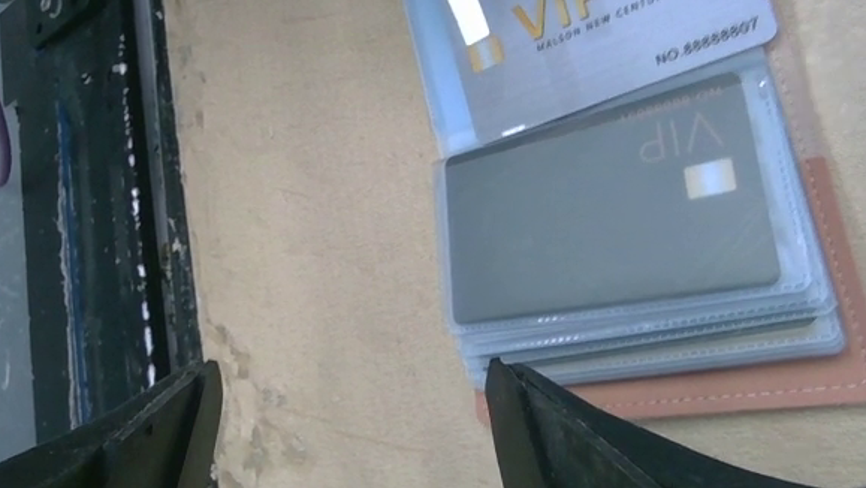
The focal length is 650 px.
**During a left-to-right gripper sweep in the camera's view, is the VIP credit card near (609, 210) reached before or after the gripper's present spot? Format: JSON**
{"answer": "after"}

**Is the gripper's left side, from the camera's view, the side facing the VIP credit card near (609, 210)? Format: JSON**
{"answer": "no"}

